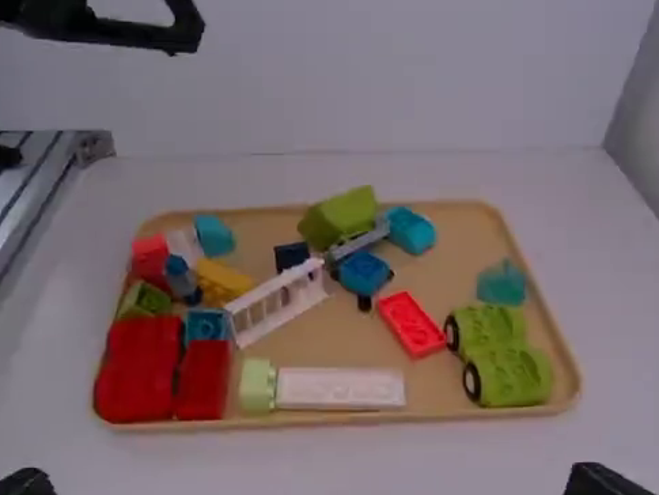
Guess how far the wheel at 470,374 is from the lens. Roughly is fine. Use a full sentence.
The camera sees the wheel at 470,374 at a depth of 41 cm.

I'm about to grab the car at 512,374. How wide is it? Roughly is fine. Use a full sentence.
The real width of the car at 512,374 is roughly 6 cm.

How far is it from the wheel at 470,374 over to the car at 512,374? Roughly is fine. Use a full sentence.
The distance of the wheel at 470,374 from the car at 512,374 is about 3 cm.

